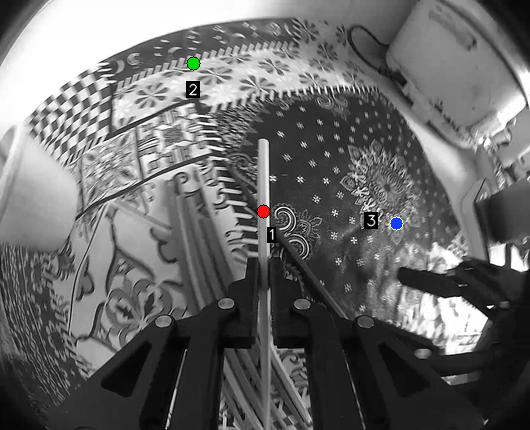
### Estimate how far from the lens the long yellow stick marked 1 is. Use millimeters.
Approx. 122 millimeters.

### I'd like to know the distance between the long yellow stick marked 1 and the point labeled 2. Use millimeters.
Approx. 208 millimeters.

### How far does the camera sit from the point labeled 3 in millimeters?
Approx. 162 millimeters.

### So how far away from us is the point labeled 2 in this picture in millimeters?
Approx. 185 millimeters.

